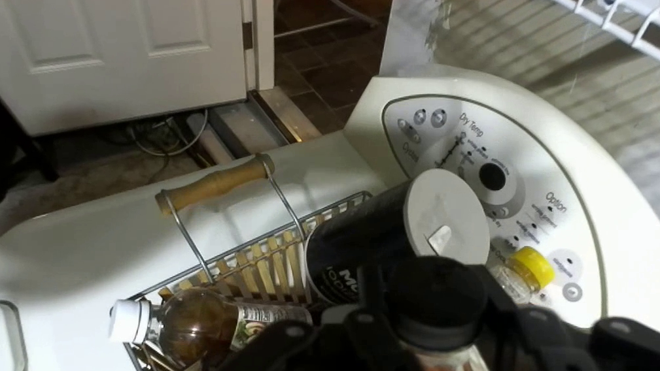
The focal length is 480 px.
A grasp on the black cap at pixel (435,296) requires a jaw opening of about 29 mm.
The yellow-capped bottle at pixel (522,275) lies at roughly 360 mm from the camera.
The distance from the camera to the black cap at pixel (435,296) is 145 mm.
